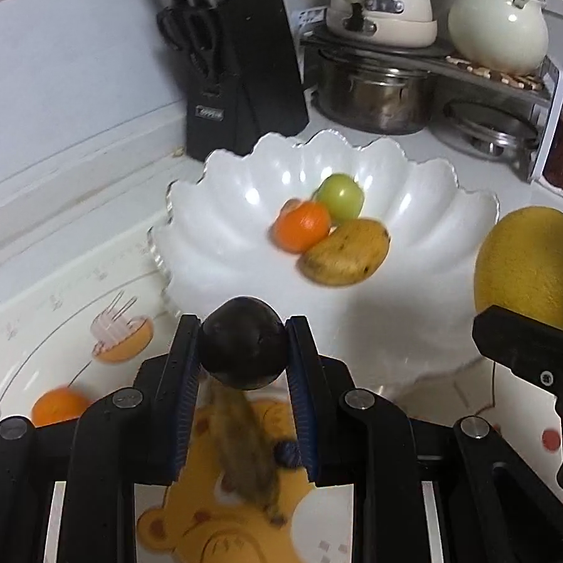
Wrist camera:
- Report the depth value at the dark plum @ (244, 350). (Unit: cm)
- Approximately 10.6 cm
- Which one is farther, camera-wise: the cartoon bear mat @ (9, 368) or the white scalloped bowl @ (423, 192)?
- The white scalloped bowl
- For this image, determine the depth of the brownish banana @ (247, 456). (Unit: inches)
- Approximately 7.3 in
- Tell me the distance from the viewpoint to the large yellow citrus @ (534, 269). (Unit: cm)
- Approximately 10.2 cm
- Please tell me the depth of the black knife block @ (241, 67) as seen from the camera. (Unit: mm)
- Approximately 390 mm
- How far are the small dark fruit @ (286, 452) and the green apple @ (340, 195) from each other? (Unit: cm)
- Approximately 21.9 cm
